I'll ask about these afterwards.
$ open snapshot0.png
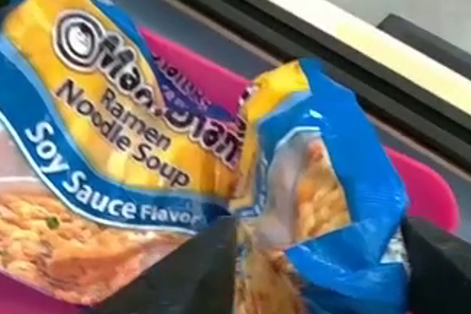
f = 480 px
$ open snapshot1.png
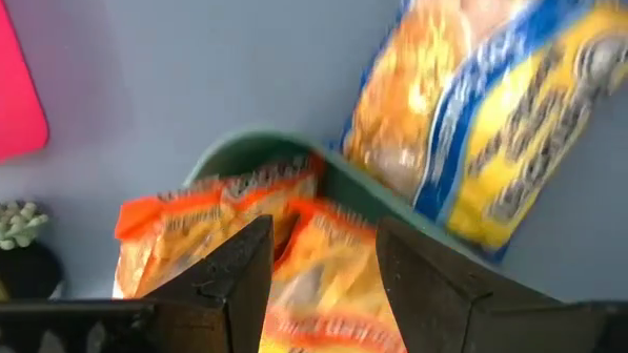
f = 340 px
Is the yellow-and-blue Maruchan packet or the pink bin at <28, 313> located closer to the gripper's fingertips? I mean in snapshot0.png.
The yellow-and-blue Maruchan packet
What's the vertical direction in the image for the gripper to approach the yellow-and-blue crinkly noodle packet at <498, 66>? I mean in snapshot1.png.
Up
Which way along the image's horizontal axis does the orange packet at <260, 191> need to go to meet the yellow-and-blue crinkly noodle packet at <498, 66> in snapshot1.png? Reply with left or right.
Right
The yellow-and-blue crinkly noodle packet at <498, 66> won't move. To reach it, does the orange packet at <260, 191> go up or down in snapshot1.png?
Up
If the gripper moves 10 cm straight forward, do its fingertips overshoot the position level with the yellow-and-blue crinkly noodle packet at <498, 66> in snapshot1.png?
Yes
